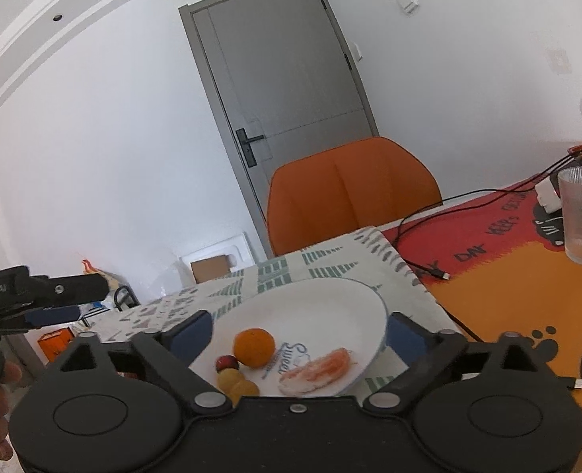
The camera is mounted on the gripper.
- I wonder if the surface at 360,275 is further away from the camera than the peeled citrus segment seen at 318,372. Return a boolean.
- True
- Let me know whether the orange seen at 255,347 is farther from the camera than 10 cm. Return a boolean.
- True
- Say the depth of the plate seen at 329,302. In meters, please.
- 0.306 m.
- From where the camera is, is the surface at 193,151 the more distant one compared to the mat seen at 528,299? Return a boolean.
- True
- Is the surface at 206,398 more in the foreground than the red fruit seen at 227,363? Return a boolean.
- True
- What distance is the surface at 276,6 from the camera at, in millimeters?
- 1317 mm.
